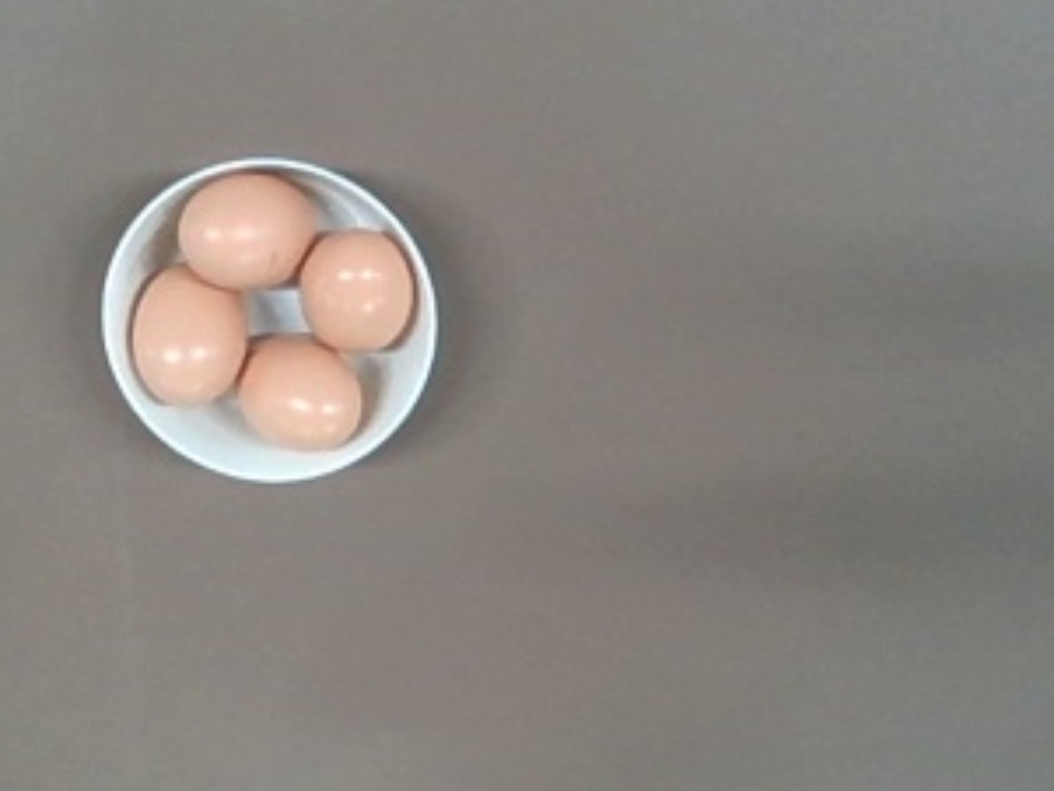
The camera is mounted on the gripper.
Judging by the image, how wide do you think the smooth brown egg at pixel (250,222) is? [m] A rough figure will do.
about 0.05 m
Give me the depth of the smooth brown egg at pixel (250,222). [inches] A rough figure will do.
about 19 in
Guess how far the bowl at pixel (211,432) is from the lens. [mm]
about 507 mm
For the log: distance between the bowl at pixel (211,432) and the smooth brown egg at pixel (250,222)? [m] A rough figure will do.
about 0.08 m
